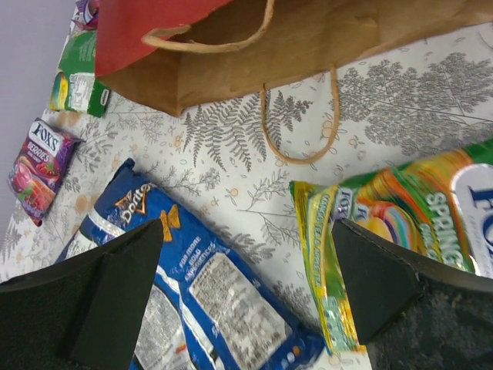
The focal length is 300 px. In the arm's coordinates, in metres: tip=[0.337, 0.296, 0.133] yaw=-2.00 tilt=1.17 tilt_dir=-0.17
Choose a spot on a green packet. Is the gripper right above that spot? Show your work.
Green packet: pixel (78, 92)
Where the gripper would land: (312, 237)
Gap right in the image ≈ -0.361 m
Gap up in the image ≈ 0.232 m
Image right, in the arm's axes = (cos(yaw), sin(yaw)) = (cos(-2.00), sin(-2.00)) = (-0.416, -0.909)
Image up, in the arm's axes = (-sin(yaw), cos(yaw)) = (0.909, -0.416)
Move = gap right × image right + gap up × image up = -0.361 × (-0.416, -0.909) + 0.232 × (0.909, -0.416) = (0.361, 0.232) m
Target = tip + move = (0.337, 0.296) + (0.361, 0.232) = (0.698, 0.528) m
Length of the move = √(0.361² + 0.232²) = 0.429 m
Lined up (within 0.02 m)? 0.429 ≥ 0.02, so no
